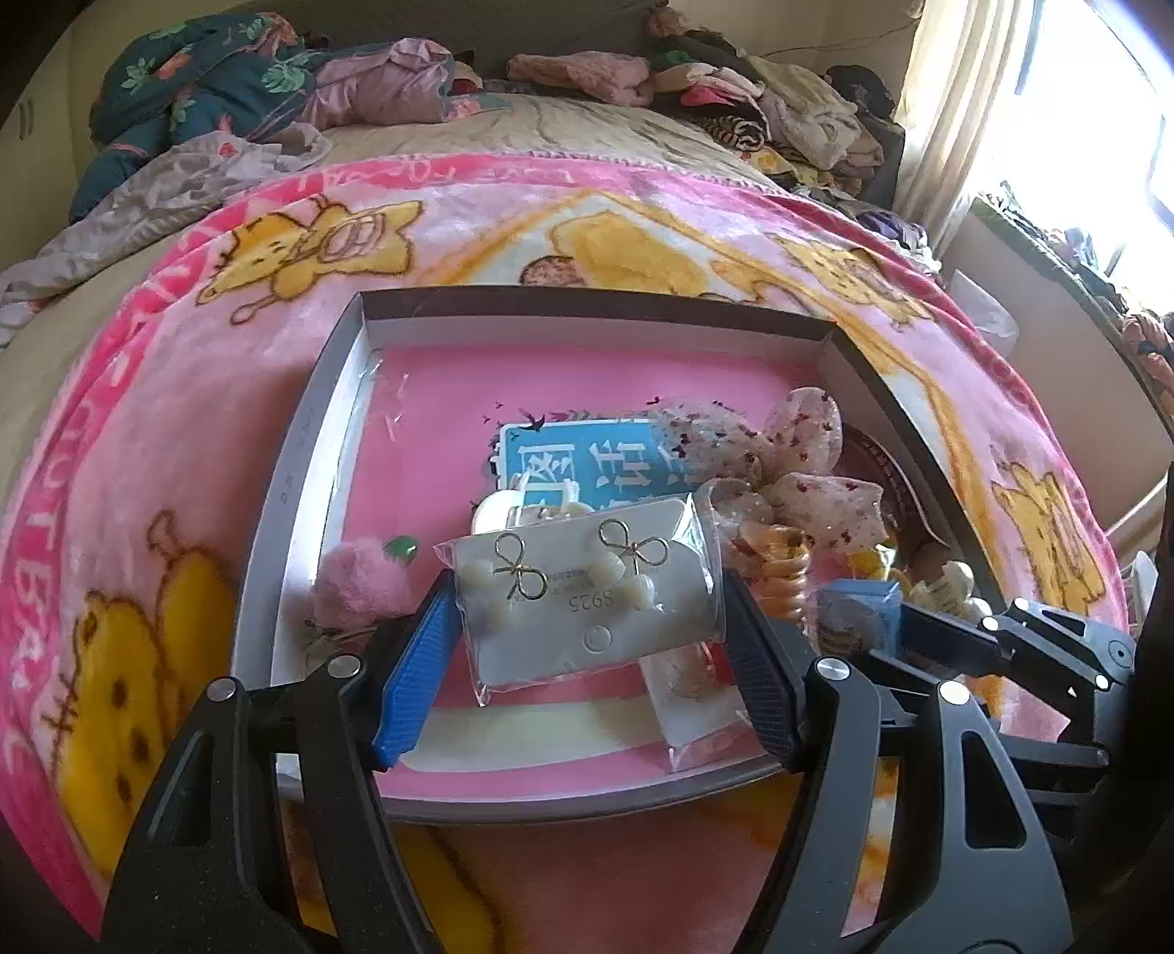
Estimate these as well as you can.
Suppose each object is pasted where the other one was. Is the pink pompom now to the left or right of the white earring card at [580, 594]? Right
After a horizontal flip of the picture, would the white earring card at [580, 594] sit further to the right or left than the pink pompom? Left
